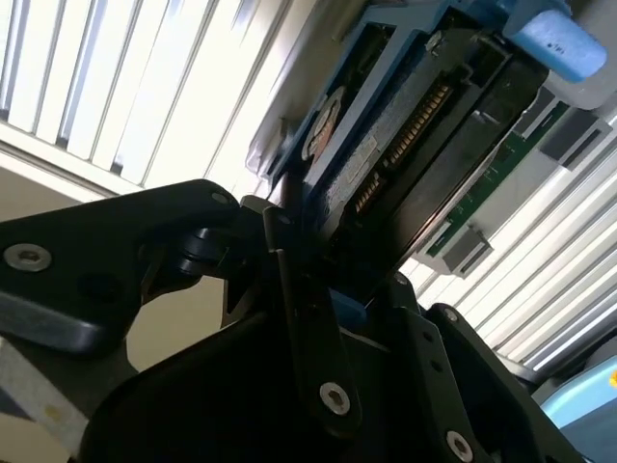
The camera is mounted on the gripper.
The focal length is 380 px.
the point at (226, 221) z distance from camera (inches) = 4.2
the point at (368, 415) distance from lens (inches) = 3.0
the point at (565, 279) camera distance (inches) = 13.8
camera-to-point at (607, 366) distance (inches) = 14.0
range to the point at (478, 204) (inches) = 10.6
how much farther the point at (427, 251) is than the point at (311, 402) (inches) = 9.1
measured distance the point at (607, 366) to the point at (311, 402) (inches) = 16.5
